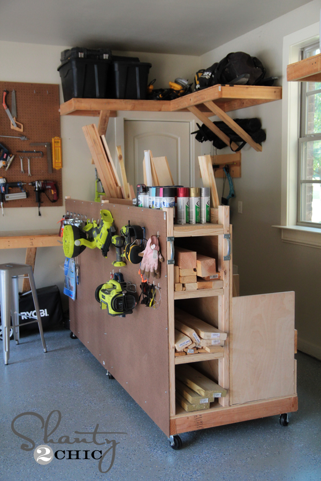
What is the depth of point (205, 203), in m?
2.262
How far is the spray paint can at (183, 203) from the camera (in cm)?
221.5
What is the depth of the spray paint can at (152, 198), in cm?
231.1
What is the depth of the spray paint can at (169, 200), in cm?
216.2
